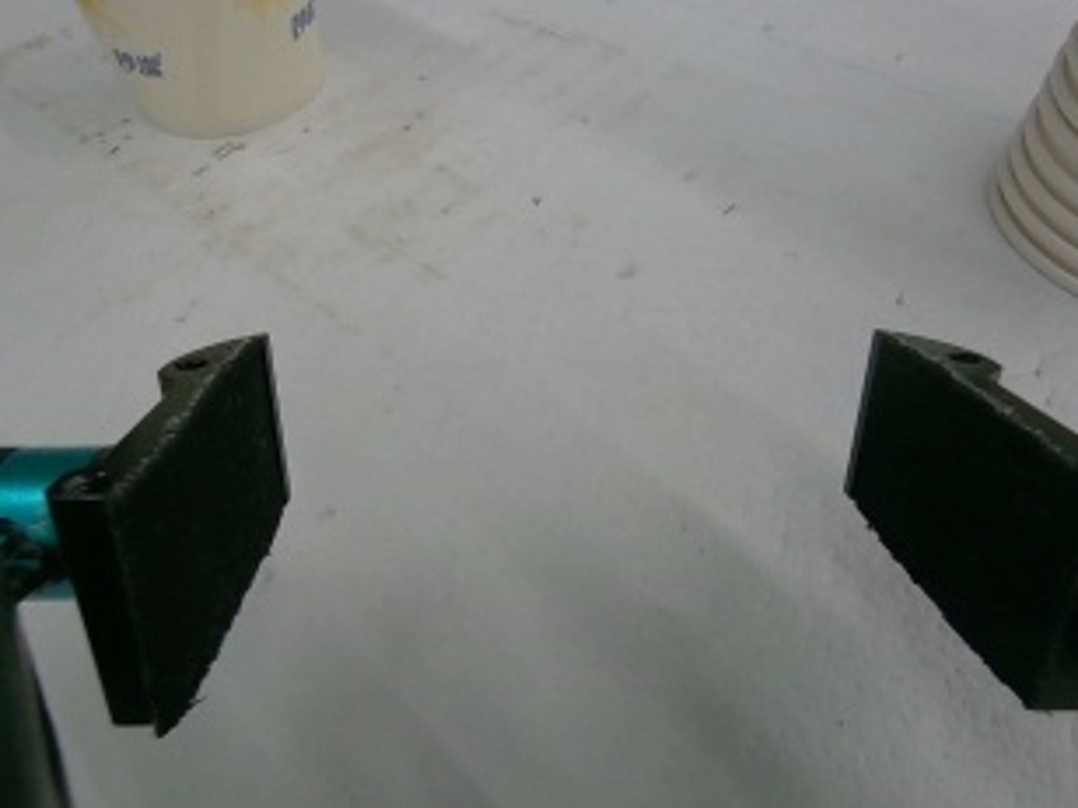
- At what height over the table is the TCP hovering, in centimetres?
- 1.7cm
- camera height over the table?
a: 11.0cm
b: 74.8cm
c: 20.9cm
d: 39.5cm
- a: 11.0cm
